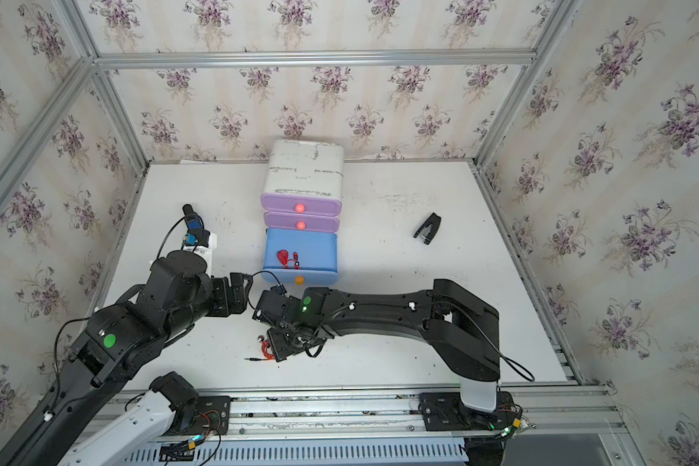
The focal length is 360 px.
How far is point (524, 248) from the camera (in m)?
1.061
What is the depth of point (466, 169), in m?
1.231
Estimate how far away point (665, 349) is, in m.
0.666
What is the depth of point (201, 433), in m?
0.721
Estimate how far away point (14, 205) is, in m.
0.723
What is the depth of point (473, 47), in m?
0.977
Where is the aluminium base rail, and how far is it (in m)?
(563, 413), 0.765 m
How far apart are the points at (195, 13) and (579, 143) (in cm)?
99.9
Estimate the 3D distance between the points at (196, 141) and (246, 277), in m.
0.705
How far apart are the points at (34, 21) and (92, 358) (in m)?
0.746
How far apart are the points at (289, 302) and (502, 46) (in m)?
0.886
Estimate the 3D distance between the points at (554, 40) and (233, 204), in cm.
98.8
